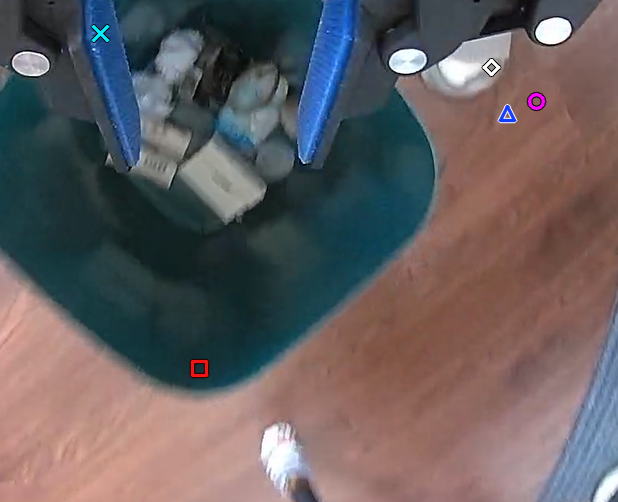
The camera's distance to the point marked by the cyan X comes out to seven centimetres.
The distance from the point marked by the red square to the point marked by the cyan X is twenty-six centimetres.
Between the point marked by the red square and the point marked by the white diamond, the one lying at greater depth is the point marked by the white diamond.
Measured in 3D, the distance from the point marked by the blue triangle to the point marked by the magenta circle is five centimetres.
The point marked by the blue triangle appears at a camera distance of fifty-seven centimetres.
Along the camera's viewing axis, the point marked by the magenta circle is fifty-eight centimetres out.
